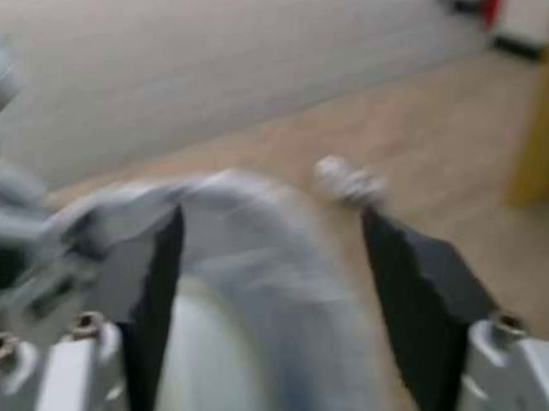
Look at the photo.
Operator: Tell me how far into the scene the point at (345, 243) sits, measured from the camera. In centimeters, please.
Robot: 83.4 centimeters.
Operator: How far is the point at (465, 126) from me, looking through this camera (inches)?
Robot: 45.7 inches.
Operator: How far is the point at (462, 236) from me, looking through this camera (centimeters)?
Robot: 83.8 centimeters.
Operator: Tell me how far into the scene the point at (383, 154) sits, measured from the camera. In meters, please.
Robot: 1.075 meters.
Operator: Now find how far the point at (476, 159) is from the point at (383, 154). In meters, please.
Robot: 0.224 meters.
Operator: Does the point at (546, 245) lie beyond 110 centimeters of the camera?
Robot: No.
